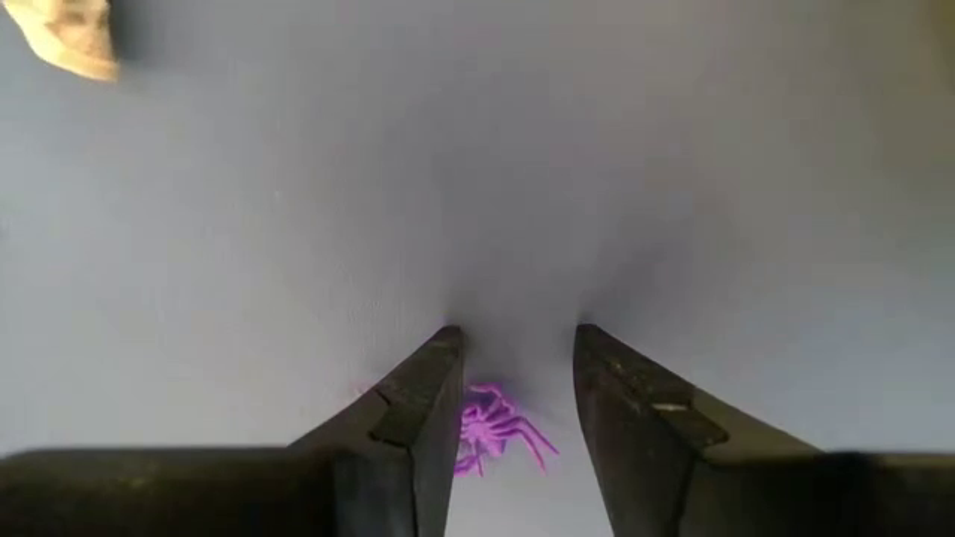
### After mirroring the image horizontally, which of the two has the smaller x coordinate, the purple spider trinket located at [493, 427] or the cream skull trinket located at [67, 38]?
the purple spider trinket

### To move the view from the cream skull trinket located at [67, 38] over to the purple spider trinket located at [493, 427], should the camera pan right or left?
right

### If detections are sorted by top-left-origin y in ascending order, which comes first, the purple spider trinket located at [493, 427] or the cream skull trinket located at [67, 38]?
the cream skull trinket

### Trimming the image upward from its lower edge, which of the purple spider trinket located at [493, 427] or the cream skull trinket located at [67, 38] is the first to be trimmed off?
the purple spider trinket

